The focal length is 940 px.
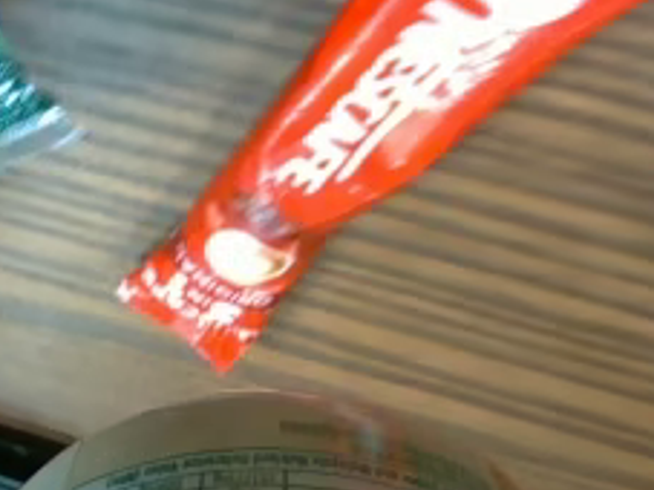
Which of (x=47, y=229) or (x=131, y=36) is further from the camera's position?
(x=47, y=229)

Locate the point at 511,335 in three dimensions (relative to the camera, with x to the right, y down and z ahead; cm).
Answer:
(4.0, 2.0, 20.7)

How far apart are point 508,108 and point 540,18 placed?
2.8 cm

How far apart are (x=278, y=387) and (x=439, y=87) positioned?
128 millimetres

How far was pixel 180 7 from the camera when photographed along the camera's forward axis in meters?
0.162

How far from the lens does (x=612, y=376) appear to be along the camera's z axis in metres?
0.209

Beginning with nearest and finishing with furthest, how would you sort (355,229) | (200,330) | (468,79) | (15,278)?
(468,79) < (355,229) < (200,330) < (15,278)

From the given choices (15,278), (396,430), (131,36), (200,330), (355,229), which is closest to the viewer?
(396,430)

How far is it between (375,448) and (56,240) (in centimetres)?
16.1

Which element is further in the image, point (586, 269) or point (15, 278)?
point (15, 278)

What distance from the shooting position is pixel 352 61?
5.85 inches

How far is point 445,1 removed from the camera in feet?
0.442

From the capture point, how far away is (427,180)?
0.178 m

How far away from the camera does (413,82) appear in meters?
0.147

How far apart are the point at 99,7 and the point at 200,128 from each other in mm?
30

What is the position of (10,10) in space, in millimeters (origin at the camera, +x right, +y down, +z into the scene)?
(-59, -43, 173)

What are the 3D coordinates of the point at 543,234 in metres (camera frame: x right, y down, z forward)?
(0.041, -0.002, 0.180)

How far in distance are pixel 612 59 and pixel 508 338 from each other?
0.258 ft

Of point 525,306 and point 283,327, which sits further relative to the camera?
point 283,327

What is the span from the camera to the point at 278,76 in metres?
0.168

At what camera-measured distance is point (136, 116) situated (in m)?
0.186

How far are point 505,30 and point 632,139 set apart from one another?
3.6 centimetres

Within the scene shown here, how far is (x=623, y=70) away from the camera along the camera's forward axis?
0.486 feet
